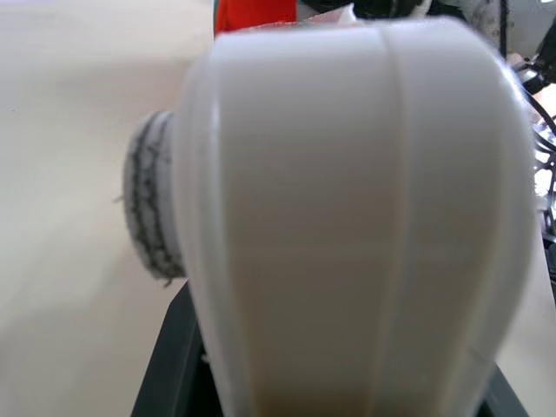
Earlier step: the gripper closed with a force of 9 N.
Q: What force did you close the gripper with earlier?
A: I closed the gripper with a force of 9 N.
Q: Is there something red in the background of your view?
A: Yes, near the top.
Q: Work out how far the spot at (274,237) is from the camera's viewpoint. Measure in centimetres.
A: Roughly 5.5 centimetres
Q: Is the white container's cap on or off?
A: The cap appears to be on.
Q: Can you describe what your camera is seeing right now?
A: A white plastic container, apparently a bottle with a ridged cap, fills most of the close-up view above a pale surface, with a red item and dark cables behind it.
Q: dist the white bottle at (347,218) to the spot at (456,172)? Measure in centimetres.
A: Roughly 1.8 centimetres
Q: Guess how far the white bottle at (347,218) is from the lens. Measure in centimetres.
A: Roughly 5.4 centimetres
